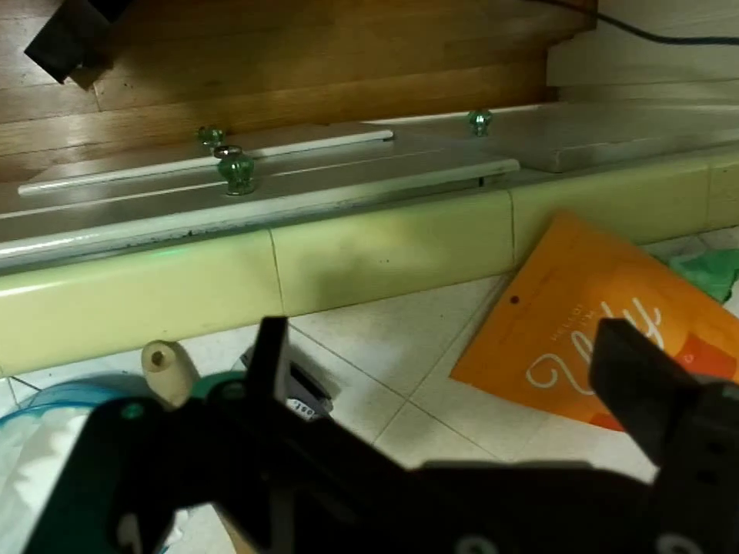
closer: the spot at [620, 27] or the spot at [85, 217]: The spot at [85, 217]
depth of the spot at [503, 145]: 56.4 centimeters
further back: the spot at [353, 171] or the spot at [386, 88]: The spot at [386, 88]
depth of the spot at [98, 73]: 108.3 centimeters
